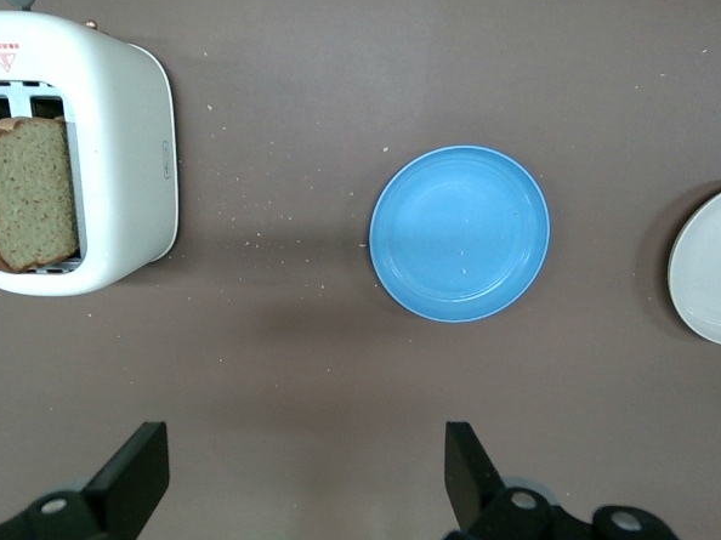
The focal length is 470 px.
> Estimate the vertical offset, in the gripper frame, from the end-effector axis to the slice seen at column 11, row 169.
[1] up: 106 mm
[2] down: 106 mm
1
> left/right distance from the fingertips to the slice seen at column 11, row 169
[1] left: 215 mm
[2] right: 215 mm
1
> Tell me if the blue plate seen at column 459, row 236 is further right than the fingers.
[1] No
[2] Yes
2
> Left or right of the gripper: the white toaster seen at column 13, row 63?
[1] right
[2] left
2
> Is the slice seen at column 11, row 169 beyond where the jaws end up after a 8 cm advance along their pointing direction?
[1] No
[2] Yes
2
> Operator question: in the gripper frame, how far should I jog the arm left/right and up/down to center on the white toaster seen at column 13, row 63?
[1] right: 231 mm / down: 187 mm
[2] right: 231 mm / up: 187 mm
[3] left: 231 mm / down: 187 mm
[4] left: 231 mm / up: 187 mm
4
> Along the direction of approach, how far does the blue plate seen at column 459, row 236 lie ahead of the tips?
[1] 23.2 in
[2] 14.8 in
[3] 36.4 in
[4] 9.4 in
2
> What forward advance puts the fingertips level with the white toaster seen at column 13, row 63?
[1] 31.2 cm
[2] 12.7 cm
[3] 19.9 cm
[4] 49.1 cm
3
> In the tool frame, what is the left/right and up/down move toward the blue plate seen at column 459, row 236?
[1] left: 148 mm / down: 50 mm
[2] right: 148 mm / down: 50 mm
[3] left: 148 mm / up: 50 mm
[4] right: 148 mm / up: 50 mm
4
